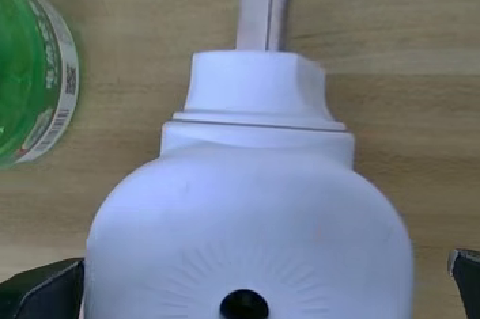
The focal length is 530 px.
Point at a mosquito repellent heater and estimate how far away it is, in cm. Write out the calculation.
Position in the image: (246, 307)
Opposite edges: (100, 209), (401, 223)
Size in pixels = √((401 - 100)² + (223 - 209)²) = 301 px
Physical size ≈ 5.0 cm
Depth = focal length × physical size / size in pixels = 530 × 5.0 / 301 = 8.8 cm
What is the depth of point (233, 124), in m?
0.096
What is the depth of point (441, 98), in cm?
12.3
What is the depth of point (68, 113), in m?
0.126
